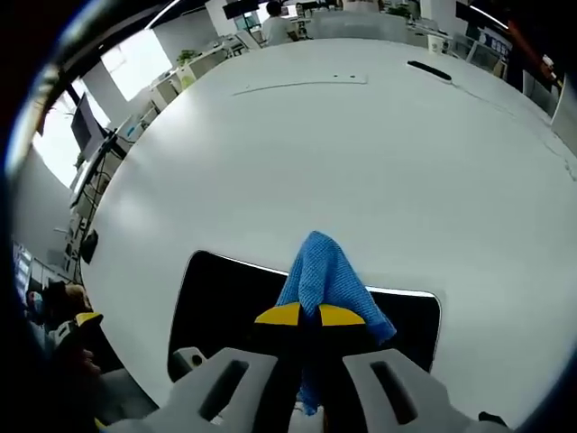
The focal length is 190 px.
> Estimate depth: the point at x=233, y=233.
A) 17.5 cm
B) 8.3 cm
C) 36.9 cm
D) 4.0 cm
A)
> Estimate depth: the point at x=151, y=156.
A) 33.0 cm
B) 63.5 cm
A)
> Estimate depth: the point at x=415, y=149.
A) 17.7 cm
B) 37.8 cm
A)
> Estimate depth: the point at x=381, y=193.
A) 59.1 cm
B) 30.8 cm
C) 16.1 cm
C)
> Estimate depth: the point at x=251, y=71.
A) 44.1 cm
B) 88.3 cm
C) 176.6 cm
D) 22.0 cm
A)
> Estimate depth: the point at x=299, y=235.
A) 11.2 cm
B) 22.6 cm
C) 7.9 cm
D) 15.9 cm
D)
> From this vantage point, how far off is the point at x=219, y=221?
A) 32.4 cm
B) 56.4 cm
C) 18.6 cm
C)
